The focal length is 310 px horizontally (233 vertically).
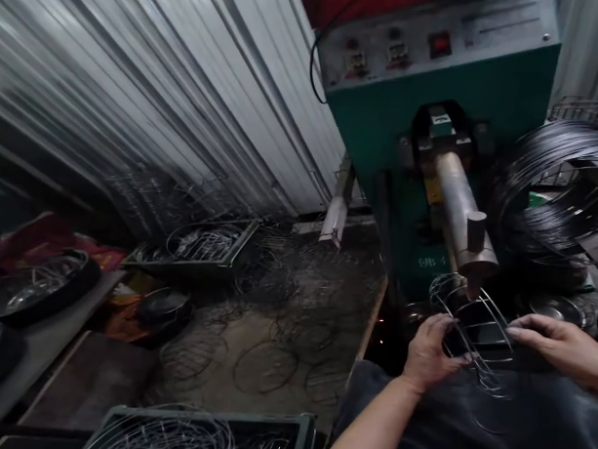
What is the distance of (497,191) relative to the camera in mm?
474

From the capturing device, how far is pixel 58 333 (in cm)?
132.1

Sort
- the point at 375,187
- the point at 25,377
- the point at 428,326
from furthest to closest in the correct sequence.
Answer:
the point at 25,377 → the point at 375,187 → the point at 428,326

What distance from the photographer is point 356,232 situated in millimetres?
1305

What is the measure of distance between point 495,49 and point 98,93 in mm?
1376

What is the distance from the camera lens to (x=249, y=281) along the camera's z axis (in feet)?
4.777

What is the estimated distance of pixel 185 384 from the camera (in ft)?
4.090

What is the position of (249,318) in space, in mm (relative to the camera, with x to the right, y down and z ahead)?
(-217, 577, 1446)

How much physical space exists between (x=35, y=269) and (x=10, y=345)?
1.400 feet

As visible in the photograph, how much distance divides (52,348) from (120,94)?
122.6cm

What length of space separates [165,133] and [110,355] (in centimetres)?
116.5

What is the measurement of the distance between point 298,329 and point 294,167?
2.948 ft

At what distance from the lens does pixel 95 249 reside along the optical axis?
1915mm

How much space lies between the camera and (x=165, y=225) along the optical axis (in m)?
1.645

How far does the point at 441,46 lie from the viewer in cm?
46.3

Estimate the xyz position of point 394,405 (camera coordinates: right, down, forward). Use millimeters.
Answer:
(117, 299, 340)

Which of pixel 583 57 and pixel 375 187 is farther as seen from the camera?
pixel 583 57

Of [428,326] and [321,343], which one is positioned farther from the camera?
[321,343]

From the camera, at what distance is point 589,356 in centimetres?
22.7

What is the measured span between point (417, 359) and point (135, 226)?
1.584 meters

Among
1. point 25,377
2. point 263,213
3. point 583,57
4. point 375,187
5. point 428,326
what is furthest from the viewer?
point 263,213

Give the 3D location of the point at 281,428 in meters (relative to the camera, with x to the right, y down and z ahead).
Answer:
(-0.042, 0.641, 0.696)
